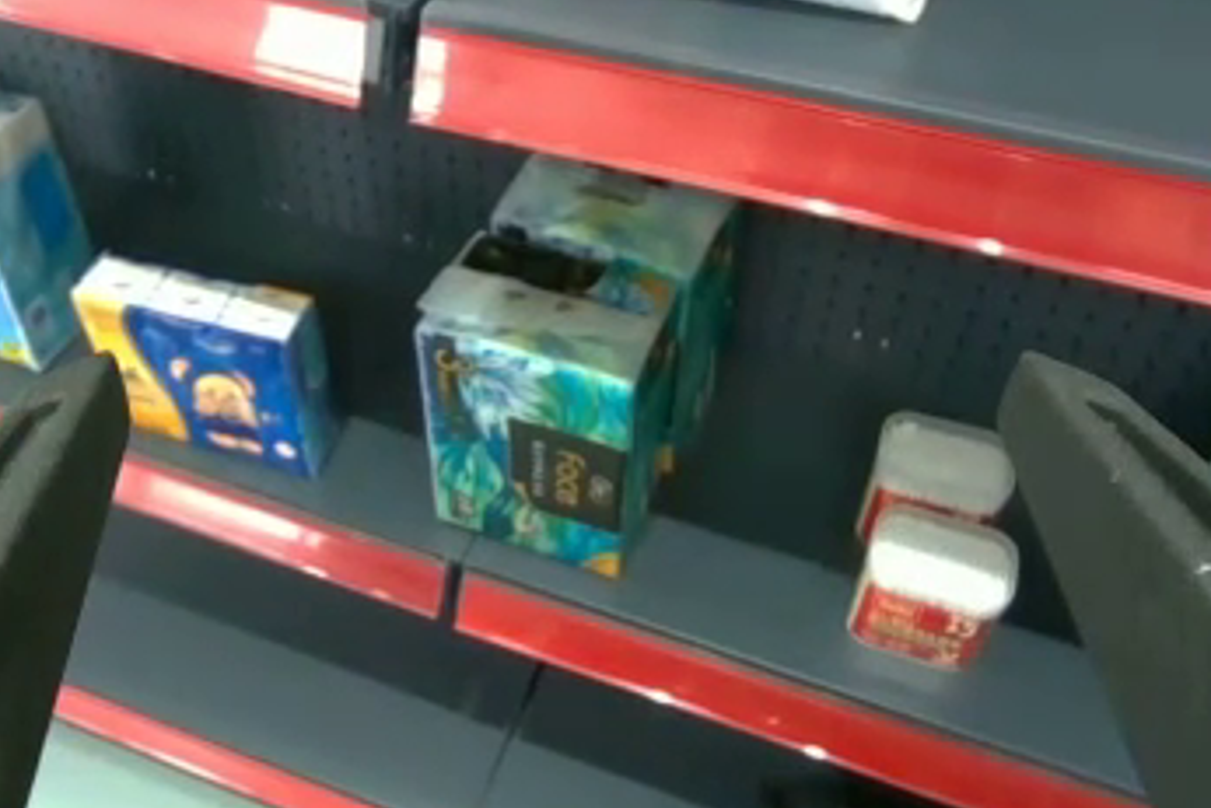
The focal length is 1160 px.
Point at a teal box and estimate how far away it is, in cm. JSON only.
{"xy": [544, 365], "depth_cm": 61.8}
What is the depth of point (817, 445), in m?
0.803
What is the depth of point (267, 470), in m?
0.781
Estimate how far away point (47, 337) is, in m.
0.828
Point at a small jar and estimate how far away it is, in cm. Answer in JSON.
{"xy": [932, 596], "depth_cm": 65.8}
